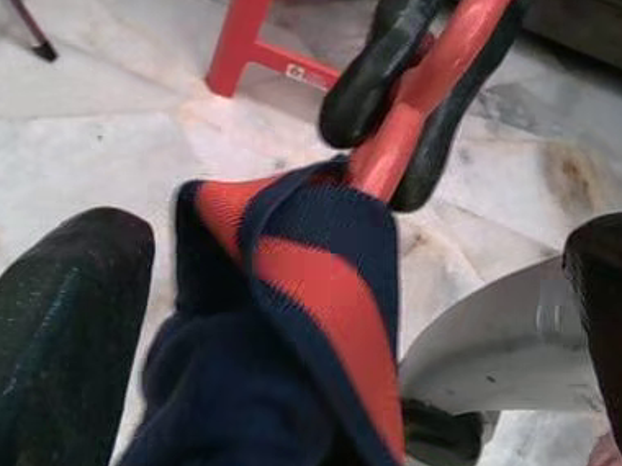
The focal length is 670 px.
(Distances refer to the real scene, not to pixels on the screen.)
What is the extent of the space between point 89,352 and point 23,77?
1088mm

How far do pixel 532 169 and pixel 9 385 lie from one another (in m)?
1.25

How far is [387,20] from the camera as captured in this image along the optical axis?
209 mm

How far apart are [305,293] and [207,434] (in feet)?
0.12

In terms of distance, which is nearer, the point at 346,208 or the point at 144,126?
the point at 346,208

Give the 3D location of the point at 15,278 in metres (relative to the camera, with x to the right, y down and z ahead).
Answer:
(-0.032, 0.005, 0.072)

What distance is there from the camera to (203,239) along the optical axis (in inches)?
6.50

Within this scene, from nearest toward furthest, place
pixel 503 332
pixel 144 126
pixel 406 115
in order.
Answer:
pixel 406 115
pixel 503 332
pixel 144 126

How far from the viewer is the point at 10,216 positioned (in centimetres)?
91.5

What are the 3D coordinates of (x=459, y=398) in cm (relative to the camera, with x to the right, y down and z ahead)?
(9.8, 10.8, 44.1)

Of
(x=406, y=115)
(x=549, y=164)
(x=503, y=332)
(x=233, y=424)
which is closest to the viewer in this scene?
(x=233, y=424)

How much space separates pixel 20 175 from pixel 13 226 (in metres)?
0.09

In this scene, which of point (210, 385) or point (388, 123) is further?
point (388, 123)

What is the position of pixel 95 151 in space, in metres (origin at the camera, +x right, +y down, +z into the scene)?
(-0.330, -0.127, 1.007)

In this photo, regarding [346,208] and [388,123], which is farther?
[388,123]

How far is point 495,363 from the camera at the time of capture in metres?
0.38

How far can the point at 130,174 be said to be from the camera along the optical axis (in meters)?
1.00

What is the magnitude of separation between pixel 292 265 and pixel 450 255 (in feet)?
3.12

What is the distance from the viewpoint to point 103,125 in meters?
1.03

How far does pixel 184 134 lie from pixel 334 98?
2.935 ft

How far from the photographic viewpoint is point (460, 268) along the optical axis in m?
1.06

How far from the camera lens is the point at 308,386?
144 mm

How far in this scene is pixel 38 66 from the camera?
1.06m
